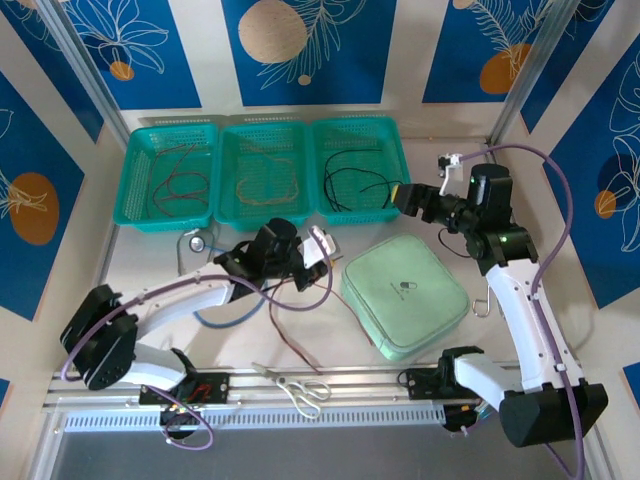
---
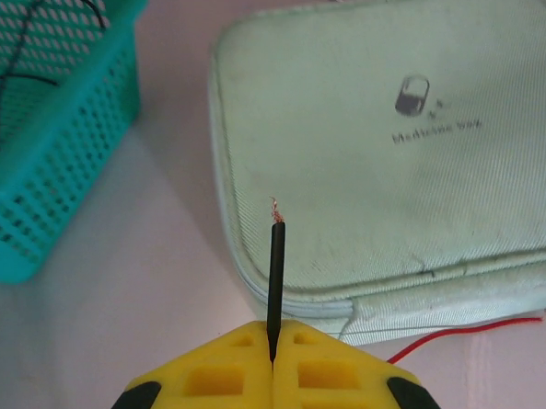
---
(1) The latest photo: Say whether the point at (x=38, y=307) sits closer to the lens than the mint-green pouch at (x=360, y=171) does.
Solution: no
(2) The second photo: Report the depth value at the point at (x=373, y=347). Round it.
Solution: approximately 9 inches
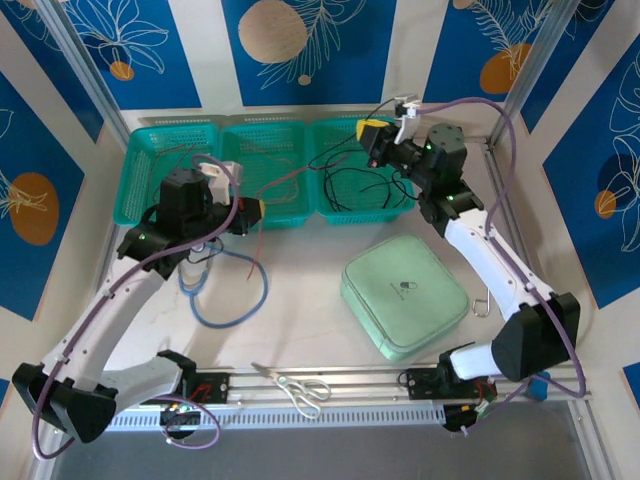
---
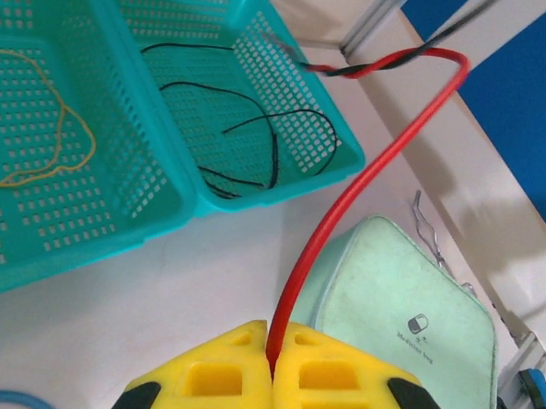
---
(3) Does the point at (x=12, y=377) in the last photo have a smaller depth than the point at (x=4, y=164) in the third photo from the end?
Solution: no
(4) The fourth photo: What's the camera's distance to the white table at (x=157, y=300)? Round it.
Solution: approximately 15 inches
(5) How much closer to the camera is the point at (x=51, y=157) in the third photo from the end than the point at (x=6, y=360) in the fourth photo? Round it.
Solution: 3 inches
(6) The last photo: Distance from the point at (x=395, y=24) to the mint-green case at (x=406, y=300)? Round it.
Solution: approximately 25 inches
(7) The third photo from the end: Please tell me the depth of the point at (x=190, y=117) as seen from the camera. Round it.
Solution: approximately 13 inches
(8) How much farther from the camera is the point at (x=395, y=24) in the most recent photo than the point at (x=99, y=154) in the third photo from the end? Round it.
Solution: 20 inches
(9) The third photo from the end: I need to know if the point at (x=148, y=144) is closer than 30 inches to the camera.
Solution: yes
